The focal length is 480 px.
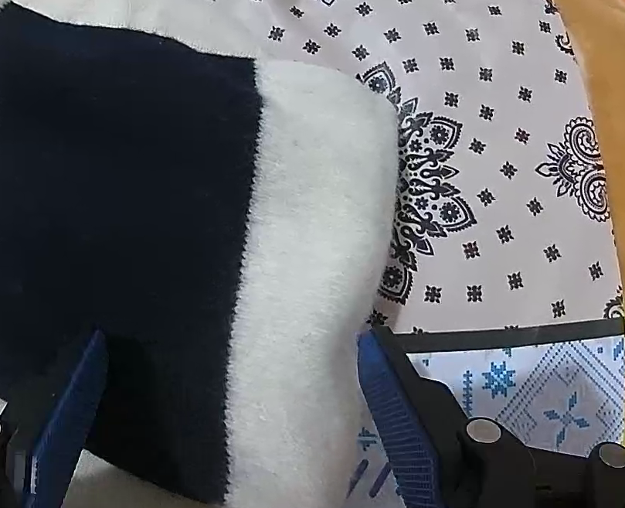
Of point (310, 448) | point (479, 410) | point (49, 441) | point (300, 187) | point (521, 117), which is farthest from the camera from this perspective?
point (521, 117)

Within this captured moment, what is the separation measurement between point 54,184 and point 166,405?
2.86 inches

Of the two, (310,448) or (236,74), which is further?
(236,74)

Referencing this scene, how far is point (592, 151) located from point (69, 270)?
21.2cm

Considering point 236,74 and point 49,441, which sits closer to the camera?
point 49,441

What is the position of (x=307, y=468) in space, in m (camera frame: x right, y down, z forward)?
(0.000, 0.056, 0.118)

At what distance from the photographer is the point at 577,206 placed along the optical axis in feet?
0.600

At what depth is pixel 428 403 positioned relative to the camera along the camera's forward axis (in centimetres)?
9.0

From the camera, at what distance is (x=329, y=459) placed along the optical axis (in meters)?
0.122

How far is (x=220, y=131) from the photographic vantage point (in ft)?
0.471

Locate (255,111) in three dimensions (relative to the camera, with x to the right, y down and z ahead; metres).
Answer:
(-0.018, -0.046, 0.148)

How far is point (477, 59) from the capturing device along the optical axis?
19.8cm

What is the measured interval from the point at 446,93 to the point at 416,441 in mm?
160

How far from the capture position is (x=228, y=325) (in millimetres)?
127

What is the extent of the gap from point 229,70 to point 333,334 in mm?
93

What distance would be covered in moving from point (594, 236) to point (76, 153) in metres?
0.201

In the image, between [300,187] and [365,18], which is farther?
[365,18]

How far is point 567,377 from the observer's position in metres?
0.168

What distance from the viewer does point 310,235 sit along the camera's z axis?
141 mm

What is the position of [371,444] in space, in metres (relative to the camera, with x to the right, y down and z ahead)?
(0.022, 0.065, 0.155)

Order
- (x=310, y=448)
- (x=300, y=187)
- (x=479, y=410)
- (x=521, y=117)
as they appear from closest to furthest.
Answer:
(x=310, y=448) < (x=300, y=187) < (x=479, y=410) < (x=521, y=117)

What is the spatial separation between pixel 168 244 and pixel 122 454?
59 mm

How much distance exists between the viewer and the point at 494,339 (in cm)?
17.5
